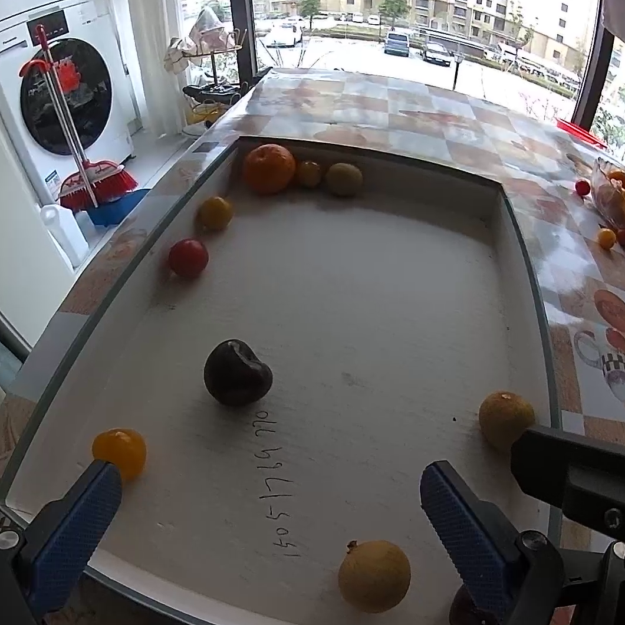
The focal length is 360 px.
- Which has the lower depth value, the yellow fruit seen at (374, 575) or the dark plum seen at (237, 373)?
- The yellow fruit, it seems.
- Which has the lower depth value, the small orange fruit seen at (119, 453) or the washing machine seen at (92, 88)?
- The small orange fruit, it seems.
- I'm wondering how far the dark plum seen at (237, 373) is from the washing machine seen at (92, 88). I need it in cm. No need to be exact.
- Around 155 centimetres.
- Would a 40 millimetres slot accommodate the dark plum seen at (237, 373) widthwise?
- Yes.
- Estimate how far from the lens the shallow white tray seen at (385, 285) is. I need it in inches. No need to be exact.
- Estimated at 8 inches.
